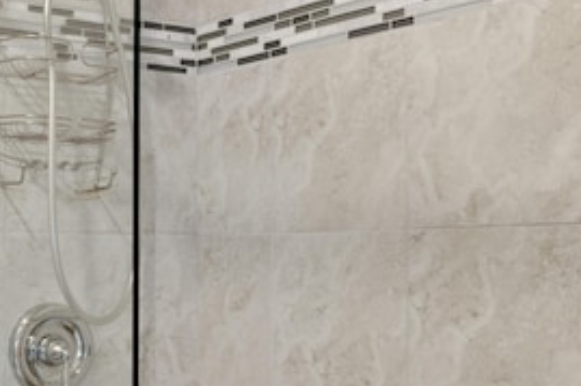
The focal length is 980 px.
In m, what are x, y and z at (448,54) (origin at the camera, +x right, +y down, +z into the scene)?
(0.24, -0.22, 1.62)

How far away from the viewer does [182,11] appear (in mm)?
2139

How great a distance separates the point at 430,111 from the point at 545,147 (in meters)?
0.23

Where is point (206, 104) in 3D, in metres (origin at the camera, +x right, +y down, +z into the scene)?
(-0.18, -0.19, 2.11)

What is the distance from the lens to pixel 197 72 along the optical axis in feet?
7.01

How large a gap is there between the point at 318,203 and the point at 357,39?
0.30m

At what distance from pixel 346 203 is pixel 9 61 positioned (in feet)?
2.29

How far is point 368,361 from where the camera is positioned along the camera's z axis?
5.61ft

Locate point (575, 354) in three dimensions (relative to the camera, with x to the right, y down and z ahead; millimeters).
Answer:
(389, 225, 1407)

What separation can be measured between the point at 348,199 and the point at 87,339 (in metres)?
0.71

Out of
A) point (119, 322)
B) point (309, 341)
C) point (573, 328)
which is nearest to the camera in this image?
point (119, 322)

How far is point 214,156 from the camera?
2.08 meters

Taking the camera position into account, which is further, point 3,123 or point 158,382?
point 158,382

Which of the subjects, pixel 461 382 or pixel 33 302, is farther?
pixel 461 382

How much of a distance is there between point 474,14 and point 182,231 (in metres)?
0.80

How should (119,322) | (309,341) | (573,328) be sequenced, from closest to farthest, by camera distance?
(119,322) → (573,328) → (309,341)

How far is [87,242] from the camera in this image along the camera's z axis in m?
1.19

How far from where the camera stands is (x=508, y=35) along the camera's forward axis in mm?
1530

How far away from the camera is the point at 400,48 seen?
1699 millimetres

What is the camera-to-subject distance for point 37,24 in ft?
4.13

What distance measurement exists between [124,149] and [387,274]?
2.23 feet

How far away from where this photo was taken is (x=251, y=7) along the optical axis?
201 cm

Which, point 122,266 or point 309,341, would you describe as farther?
point 309,341
